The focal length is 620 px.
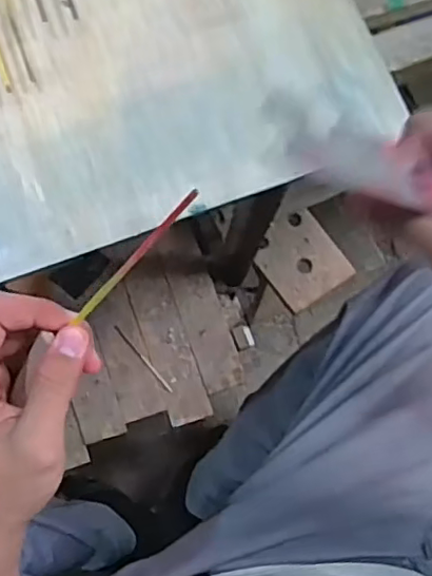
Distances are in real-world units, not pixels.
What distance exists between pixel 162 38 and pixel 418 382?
345mm

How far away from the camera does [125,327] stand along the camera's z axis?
729 millimetres

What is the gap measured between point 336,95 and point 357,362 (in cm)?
24.6

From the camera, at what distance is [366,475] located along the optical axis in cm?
51.8

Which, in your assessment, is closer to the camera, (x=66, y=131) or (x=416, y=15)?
(x=66, y=131)

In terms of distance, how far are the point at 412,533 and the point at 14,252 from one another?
0.373 metres

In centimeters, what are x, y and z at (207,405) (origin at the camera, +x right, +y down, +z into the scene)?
(-1.1, 13.9, 72.1)

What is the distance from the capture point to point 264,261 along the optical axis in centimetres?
75.4

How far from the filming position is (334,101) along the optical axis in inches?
17.34

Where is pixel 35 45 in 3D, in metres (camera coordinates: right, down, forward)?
(-0.124, -0.163, 0.431)

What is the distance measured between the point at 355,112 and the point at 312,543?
1.084 ft

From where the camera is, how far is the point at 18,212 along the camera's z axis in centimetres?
39.7

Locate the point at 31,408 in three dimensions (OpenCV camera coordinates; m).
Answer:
(-0.083, 0.054, 0.267)

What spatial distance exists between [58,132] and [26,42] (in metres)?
0.068

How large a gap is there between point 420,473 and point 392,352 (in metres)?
0.105

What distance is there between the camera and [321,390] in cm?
58.7

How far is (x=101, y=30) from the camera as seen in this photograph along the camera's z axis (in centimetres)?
44.0

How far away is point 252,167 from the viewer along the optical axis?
41.7 centimetres

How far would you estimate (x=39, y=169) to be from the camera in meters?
0.407
